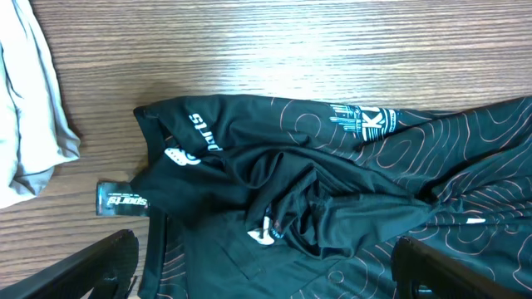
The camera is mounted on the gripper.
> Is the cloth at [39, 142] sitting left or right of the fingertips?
left
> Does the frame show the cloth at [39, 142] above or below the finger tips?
above
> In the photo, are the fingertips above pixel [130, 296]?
yes
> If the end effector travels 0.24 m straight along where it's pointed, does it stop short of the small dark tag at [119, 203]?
no
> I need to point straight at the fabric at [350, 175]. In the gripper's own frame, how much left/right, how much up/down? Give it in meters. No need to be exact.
0.08 m right, then 0.06 m down
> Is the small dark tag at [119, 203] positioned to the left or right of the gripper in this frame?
left
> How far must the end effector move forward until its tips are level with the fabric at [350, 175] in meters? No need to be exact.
0.14 m
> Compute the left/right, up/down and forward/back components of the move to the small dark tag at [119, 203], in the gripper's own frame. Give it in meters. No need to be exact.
0.13 m left, then 0.07 m down, then 0.12 m forward
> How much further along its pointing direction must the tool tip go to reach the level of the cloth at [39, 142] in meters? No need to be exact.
0.10 m
